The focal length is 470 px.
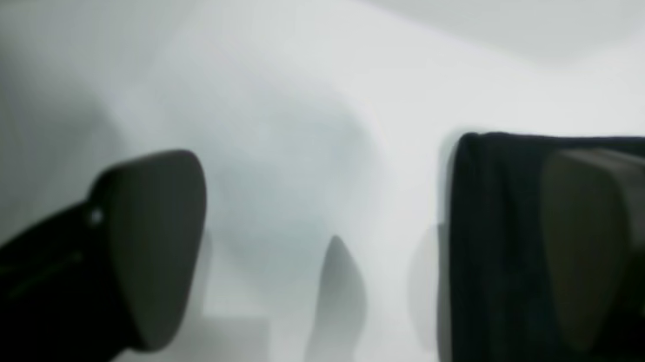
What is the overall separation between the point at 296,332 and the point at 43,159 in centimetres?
14.2

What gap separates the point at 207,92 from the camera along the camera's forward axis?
21.7 cm

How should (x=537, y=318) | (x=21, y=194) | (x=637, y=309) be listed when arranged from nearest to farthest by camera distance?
1. (x=637, y=309)
2. (x=537, y=318)
3. (x=21, y=194)

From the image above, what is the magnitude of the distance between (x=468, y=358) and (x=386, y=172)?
0.078 metres

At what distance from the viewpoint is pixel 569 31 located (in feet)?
0.595

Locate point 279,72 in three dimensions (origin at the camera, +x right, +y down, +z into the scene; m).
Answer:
(-0.018, -0.047, 0.211)

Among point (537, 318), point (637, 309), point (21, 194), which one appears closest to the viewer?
point (637, 309)

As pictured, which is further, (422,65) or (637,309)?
(422,65)

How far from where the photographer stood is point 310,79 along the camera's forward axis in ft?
0.678

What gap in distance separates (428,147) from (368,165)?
2.6cm

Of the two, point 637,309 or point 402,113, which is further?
point 402,113

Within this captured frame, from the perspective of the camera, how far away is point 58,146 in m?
0.231

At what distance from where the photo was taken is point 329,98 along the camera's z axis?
20.3 cm

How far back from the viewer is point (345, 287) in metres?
0.189

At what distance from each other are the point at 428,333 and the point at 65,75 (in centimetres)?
20.2

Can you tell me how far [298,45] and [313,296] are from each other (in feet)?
0.354

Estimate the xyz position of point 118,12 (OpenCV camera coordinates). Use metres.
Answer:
(-0.094, -0.079, 0.235)

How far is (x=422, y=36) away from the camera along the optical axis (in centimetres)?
19.8

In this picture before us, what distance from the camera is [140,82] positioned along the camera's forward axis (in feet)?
0.741

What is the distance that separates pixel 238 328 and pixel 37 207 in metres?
0.109

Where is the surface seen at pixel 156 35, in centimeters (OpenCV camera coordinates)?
(-7.5, -6.7, 22.8)

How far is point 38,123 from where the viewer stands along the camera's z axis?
23.6 cm

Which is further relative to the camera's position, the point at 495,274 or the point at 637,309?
the point at 495,274
